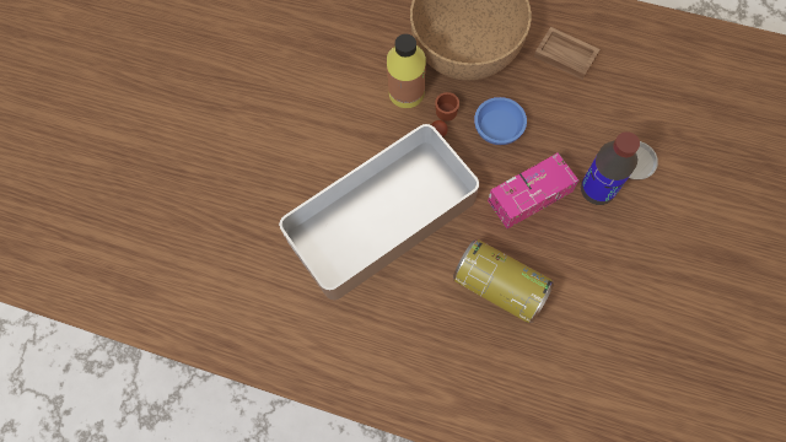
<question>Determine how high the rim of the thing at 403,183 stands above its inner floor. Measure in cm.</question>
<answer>5.1</answer>
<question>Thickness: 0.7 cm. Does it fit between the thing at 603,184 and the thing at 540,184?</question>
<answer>Yep.</answer>
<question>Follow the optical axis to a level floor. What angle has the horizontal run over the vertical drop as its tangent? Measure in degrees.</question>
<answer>21</answer>
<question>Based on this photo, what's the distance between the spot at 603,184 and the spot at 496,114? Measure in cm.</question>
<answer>20.5</answer>
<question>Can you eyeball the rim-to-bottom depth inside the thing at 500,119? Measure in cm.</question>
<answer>1.8</answer>
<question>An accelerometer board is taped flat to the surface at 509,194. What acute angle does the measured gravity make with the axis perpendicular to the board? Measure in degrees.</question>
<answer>0</answer>
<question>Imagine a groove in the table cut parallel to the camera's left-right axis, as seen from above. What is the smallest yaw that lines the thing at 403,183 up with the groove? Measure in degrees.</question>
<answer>36</answer>
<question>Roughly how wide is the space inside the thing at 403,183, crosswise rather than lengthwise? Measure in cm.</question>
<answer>12.1</answer>
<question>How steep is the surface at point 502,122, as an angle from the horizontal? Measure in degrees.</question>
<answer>0</answer>
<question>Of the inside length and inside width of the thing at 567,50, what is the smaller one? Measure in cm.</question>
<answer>4.0</answer>
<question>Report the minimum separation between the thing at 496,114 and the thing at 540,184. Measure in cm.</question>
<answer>5.5</answer>
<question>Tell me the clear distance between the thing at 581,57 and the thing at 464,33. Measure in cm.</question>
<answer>2.9</answer>
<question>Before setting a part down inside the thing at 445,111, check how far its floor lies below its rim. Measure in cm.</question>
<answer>2.4</answer>
